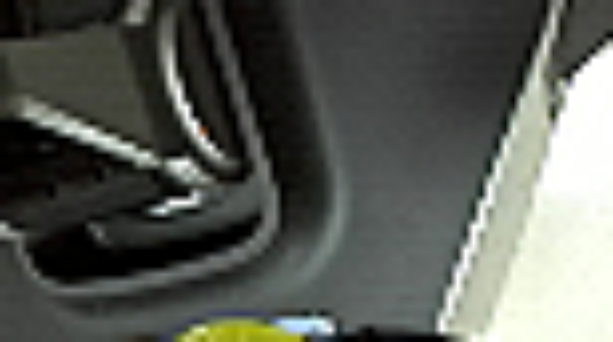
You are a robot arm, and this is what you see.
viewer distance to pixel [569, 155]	0.70m.
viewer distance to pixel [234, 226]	0.50m.
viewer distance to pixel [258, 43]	0.45m.
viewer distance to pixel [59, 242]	0.54m.
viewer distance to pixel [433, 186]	0.43m.
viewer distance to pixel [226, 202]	0.51m.
